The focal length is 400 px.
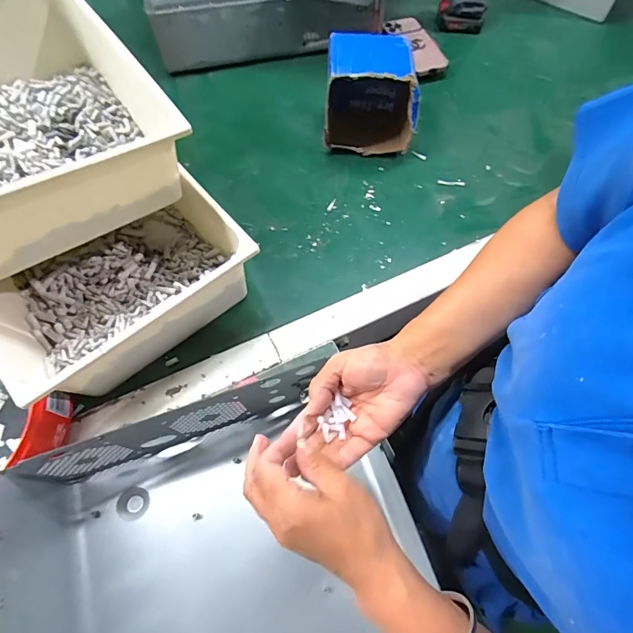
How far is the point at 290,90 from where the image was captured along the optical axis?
750mm

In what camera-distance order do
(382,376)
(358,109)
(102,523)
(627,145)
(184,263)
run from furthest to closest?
1. (358,109)
2. (184,263)
3. (102,523)
4. (382,376)
5. (627,145)

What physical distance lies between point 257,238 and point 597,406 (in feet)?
1.721

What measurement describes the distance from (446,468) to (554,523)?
17.0cm

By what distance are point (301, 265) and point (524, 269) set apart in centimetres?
34.7

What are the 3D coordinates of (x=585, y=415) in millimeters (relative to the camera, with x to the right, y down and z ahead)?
(130, 48, 178)

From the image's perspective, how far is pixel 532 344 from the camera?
0.214 m

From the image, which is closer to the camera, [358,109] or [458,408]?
[458,408]

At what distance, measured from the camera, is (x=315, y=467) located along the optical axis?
28.8 centimetres

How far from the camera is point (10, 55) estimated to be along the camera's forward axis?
0.531 m

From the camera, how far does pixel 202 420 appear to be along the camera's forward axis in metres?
0.474

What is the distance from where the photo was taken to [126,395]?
20.40 inches

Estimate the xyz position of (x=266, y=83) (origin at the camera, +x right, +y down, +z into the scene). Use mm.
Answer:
(-84, -420, 752)

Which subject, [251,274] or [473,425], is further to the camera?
[251,274]

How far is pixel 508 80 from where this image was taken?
0.753m

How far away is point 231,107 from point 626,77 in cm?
79.1

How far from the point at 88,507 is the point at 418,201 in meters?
0.593

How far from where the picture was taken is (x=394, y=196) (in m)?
0.644

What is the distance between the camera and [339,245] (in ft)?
2.018

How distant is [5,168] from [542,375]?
597 mm

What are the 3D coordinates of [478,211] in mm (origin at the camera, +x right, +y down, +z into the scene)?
(264, -168, 623)

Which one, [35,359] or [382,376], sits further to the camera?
[35,359]

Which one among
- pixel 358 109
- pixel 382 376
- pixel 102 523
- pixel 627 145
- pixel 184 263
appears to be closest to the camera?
pixel 627 145
